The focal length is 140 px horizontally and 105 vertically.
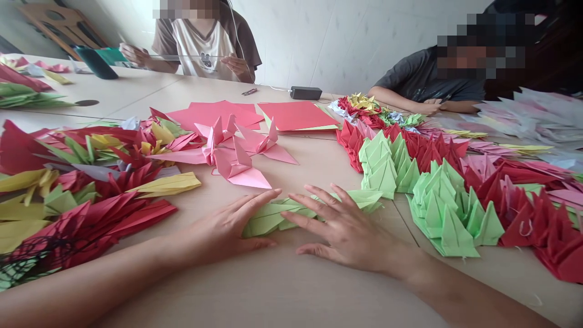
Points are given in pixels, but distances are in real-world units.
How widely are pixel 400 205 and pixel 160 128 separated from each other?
1.858ft

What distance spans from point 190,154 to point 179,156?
0.019m

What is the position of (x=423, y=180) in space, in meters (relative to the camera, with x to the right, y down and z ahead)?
(0.272, 0.042, 0.285)

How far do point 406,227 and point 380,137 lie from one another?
0.807 feet

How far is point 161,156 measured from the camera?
0.257m

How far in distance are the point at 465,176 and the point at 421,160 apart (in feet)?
0.299

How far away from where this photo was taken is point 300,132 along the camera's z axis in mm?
442

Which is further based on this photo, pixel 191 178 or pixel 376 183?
pixel 376 183

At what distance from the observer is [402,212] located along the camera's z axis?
0.281 m

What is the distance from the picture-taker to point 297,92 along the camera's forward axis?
1.994 ft

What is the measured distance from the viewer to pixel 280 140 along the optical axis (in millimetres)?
408

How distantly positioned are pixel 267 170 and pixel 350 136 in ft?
0.844

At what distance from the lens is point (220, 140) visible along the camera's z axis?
1.084 ft

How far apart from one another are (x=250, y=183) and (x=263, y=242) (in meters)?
0.112

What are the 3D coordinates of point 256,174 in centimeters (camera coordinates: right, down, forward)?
(-5.6, 2.4, 26.7)

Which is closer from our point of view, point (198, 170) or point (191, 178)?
point (191, 178)

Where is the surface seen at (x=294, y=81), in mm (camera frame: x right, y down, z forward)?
(84, -1162, 1516)

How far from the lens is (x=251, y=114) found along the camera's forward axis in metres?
0.485

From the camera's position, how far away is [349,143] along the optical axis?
37.9 cm

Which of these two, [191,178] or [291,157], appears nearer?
[191,178]

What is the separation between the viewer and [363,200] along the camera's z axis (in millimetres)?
247
